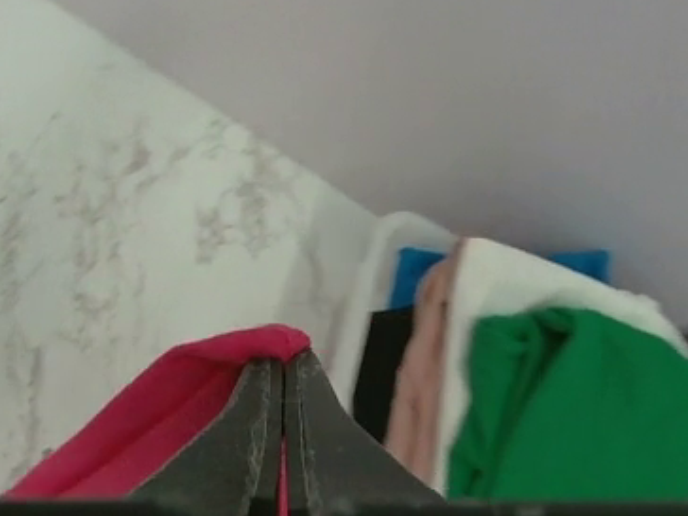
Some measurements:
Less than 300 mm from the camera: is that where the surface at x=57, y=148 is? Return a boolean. false
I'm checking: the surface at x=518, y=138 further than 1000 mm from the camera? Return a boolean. false
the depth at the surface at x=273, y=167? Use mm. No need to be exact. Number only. 646
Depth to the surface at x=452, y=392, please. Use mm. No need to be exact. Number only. 502
